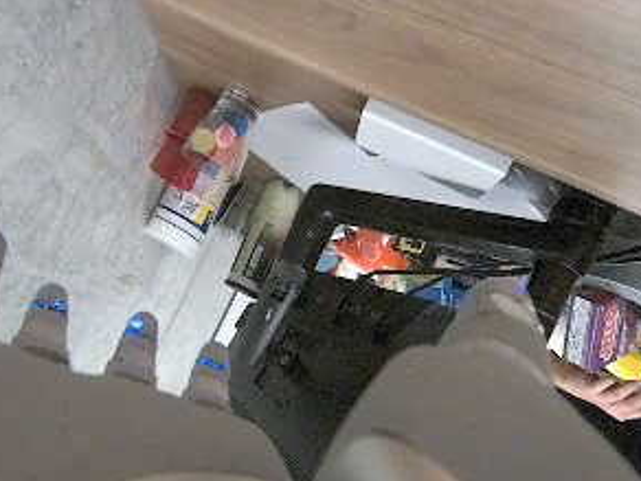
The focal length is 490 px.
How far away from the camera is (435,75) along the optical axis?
387 mm

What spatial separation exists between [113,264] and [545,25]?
68.7 cm

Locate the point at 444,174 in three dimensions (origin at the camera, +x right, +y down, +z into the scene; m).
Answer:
(0.118, -0.061, 0.533)

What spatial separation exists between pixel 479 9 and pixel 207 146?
1.380ft

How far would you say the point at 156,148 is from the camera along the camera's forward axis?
2.529 ft

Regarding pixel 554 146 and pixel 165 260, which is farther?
pixel 165 260

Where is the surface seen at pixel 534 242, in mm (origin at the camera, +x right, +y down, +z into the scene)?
(186, 3, 493)

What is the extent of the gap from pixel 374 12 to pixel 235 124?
349mm

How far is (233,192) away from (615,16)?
821 millimetres

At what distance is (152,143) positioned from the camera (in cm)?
74.5

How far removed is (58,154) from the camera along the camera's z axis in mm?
530

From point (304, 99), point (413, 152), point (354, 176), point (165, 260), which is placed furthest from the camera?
point (165, 260)

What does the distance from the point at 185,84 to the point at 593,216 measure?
21.45 inches

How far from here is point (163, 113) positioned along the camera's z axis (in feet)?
2.431

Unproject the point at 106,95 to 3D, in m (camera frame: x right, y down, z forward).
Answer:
(-0.270, -0.169, 0.575)

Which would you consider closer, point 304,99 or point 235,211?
point 304,99

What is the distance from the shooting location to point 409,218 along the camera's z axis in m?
0.526

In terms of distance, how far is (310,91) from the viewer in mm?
581

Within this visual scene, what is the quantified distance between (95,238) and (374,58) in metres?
0.499

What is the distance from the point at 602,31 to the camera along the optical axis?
29.8 cm

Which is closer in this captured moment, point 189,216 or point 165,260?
point 189,216

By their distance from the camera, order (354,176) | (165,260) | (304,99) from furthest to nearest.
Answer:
(165,260), (354,176), (304,99)

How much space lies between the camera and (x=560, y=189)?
1.666 ft
